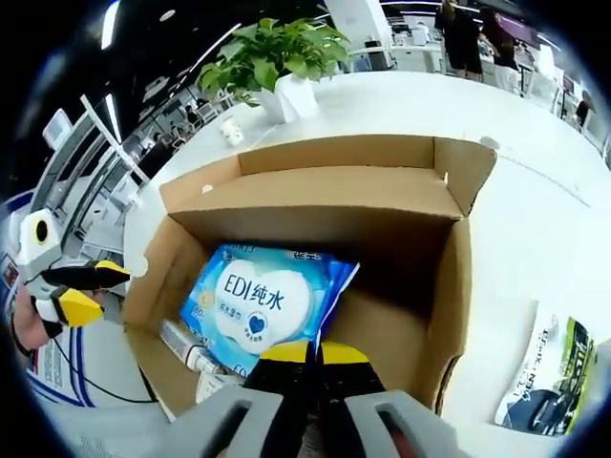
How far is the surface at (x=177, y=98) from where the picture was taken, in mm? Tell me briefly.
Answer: From the viewpoint of this photo, the surface at (x=177, y=98) is 3429 millimeters away.
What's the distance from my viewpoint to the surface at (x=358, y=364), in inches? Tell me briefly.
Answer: In this image, the depth of the surface at (x=358, y=364) is roughly 3.1 inches.
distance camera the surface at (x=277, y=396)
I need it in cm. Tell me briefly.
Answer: Measured from the camera, the surface at (x=277, y=396) is 5.4 centimeters away.
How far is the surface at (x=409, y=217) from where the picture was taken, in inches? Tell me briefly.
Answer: The distance from the camera to the surface at (x=409, y=217) is 3.7 inches.
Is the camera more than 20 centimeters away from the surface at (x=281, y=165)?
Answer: Yes
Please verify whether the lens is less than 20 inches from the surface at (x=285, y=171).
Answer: Yes
